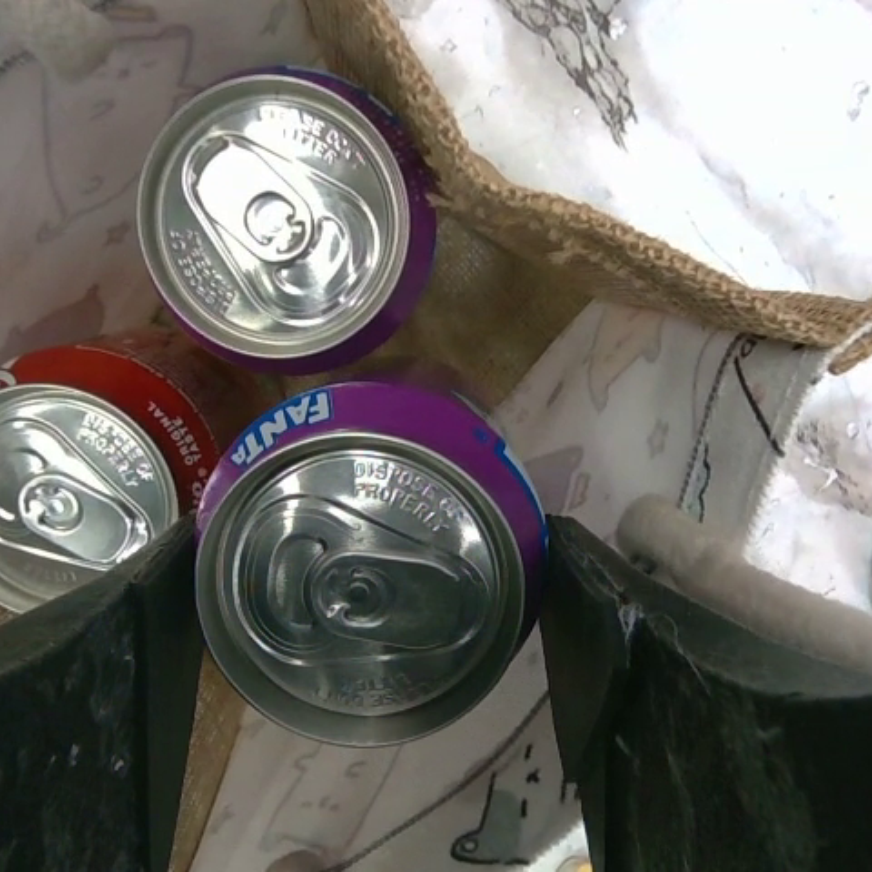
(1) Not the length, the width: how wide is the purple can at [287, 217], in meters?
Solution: 0.059 m.
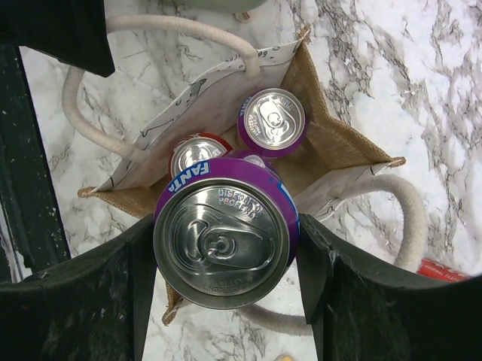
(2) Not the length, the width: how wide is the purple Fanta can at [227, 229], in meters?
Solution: 0.060 m.
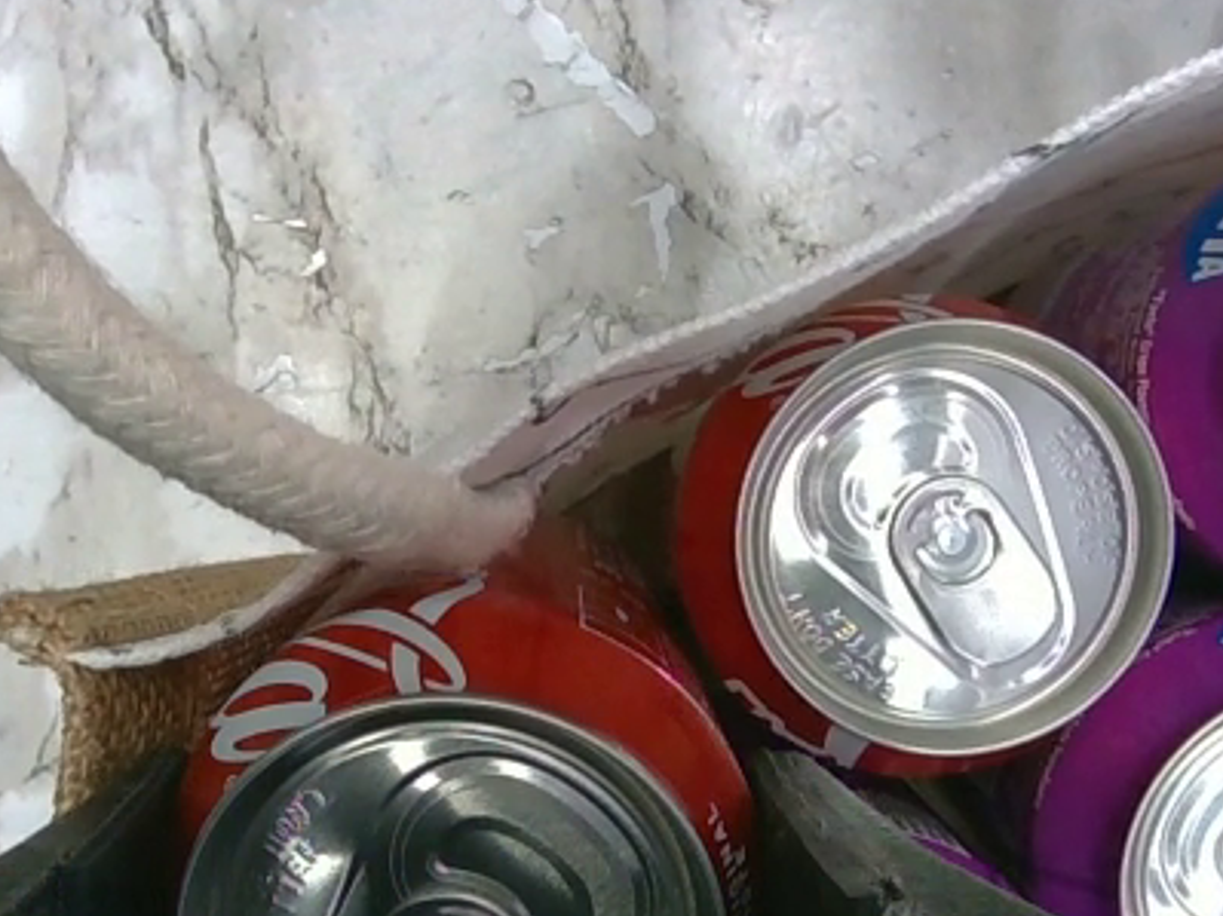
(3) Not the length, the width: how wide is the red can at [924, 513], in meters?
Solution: 0.059 m.
